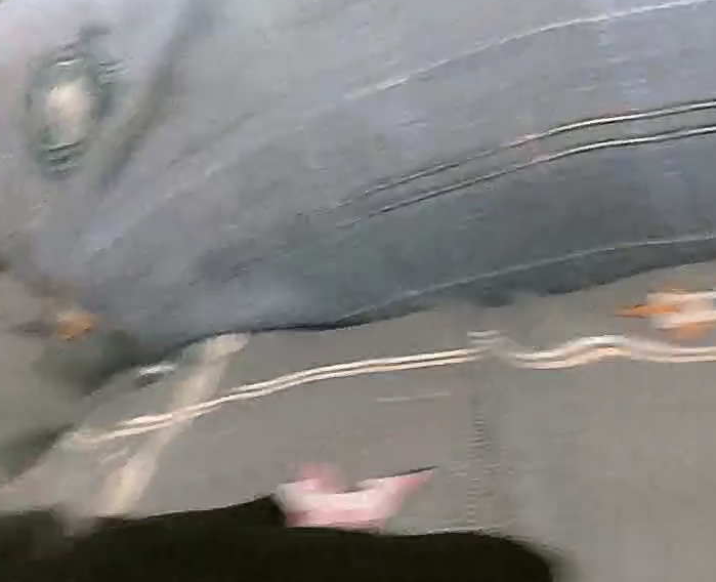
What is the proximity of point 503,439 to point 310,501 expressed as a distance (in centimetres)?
10.0

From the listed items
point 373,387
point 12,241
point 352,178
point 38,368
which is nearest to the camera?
point 373,387

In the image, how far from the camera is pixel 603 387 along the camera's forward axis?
0.29m

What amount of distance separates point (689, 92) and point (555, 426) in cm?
25.5

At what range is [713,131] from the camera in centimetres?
36.3

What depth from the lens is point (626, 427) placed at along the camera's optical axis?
260mm

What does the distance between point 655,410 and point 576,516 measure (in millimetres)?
73

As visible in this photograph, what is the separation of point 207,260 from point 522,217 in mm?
268

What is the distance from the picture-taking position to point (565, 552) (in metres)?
0.21

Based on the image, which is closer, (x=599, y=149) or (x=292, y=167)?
(x=599, y=149)

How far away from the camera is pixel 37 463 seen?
473 mm

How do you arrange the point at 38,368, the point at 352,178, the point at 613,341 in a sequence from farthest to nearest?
the point at 38,368 → the point at 352,178 → the point at 613,341

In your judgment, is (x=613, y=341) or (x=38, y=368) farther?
(x=38, y=368)

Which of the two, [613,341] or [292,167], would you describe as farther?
[292,167]

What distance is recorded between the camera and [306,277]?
1.673 ft

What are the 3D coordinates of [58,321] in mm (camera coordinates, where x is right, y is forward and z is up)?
(-303, 590, -20)

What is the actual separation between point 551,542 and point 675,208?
0.27m

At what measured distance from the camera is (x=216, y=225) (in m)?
0.53

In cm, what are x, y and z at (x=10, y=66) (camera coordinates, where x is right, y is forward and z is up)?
(-37.0, 60.0, 27.9)

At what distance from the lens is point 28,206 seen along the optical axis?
61.9 cm

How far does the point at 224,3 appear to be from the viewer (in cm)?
48.7

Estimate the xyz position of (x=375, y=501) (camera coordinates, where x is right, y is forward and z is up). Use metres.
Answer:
(0.009, 0.279, -0.097)

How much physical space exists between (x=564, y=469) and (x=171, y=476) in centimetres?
24.1
